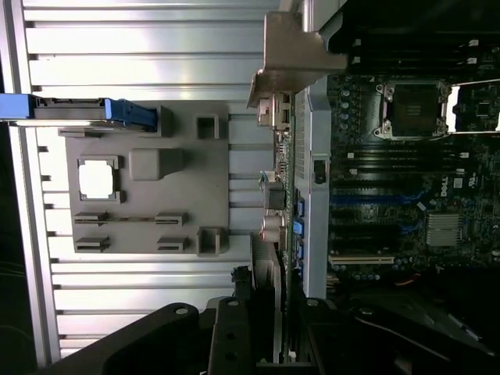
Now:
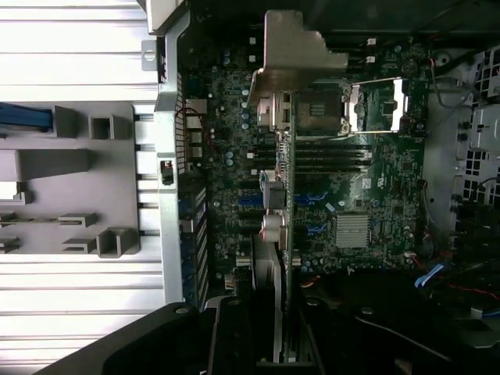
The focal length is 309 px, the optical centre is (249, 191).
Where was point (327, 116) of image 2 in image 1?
[423, 117]
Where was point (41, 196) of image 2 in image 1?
[132, 196]
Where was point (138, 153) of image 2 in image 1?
[231, 152]
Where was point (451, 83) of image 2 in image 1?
out of view
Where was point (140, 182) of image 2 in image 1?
[231, 181]
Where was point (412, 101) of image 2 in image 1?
out of view
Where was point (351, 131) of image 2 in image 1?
[447, 132]
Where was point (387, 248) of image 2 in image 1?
[475, 247]
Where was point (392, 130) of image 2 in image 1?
[497, 130]
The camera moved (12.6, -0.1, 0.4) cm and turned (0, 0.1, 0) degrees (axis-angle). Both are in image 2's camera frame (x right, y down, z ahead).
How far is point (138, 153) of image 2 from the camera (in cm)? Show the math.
In image 1: (231, 152)
Lens distortion: small
With the camera's turn undone = (231, 152) rotated by (0, -0.1, 0) degrees = (230, 152)
Disparity in x = 230 - 138 = 92 px
Pixels from centre = 230 - 249 = -19 px
Depth = (focal length · move right - pixels from centre · move ahead) / disparity = (309 · 12.6 - (-19) · 0.4) / 92 = (3893.4 - (-7.6)) / 92 = 3901 / 92 = 42.4 cm
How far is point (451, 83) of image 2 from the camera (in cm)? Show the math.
In image 1: out of view, so can't triangulate
Estimated depth ≈ 40.4 cm
